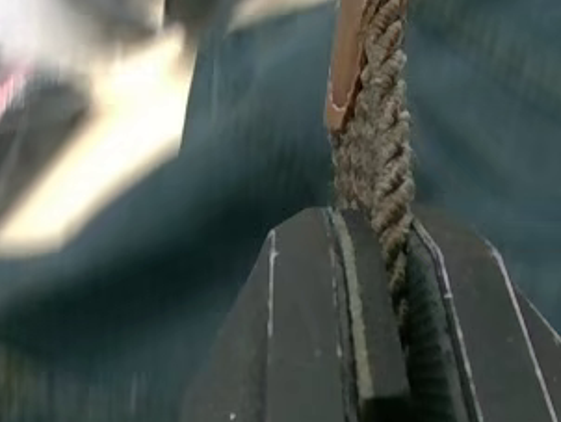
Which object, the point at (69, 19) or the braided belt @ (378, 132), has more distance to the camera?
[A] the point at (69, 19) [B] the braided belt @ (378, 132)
A
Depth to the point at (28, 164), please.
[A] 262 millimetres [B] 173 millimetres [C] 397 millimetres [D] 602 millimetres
C
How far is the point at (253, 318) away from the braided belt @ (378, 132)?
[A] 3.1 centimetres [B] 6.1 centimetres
A
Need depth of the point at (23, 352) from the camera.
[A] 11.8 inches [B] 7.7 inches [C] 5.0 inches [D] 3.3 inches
B
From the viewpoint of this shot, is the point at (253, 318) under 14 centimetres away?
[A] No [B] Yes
B
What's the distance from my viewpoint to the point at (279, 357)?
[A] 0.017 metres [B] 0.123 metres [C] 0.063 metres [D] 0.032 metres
C
